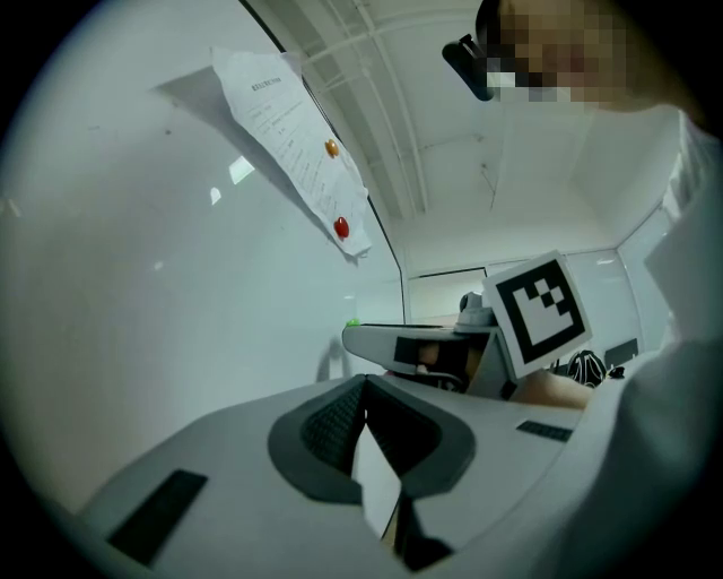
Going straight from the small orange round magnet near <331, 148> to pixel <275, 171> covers sixteen centimetres.
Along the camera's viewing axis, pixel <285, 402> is seven centimetres out.
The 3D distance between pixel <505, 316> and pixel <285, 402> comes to thirteen centimetres.
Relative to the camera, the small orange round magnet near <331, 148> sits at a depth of twenty-two centimetres.
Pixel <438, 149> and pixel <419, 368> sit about two hundred seventy-seven centimetres from each other.
